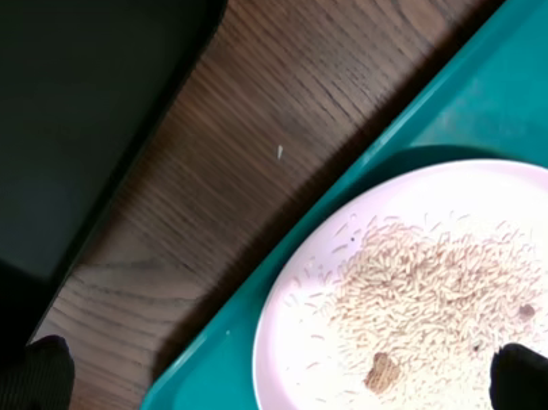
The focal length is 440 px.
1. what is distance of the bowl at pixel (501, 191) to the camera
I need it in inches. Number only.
7.5
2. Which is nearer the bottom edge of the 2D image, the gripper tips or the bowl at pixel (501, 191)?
the gripper tips
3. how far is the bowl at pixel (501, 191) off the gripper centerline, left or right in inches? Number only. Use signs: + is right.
3.7
